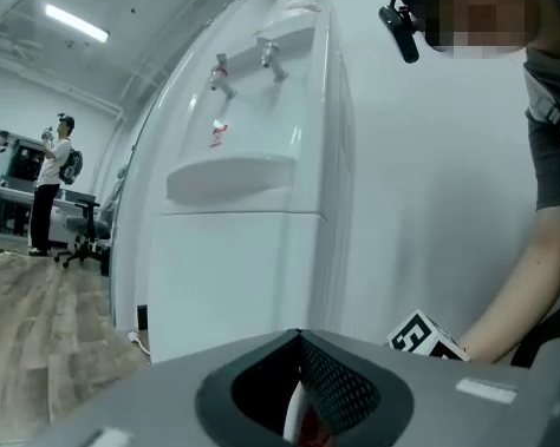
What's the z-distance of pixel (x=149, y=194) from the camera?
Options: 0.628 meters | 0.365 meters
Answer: 0.628 meters
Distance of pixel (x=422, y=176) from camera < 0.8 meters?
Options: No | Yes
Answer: Yes
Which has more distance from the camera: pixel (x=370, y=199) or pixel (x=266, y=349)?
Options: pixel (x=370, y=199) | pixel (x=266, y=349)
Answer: pixel (x=370, y=199)
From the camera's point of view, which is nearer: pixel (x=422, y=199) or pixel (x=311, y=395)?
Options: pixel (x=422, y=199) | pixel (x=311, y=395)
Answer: pixel (x=311, y=395)
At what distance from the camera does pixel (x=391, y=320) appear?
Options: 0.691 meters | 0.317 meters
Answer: 0.317 meters
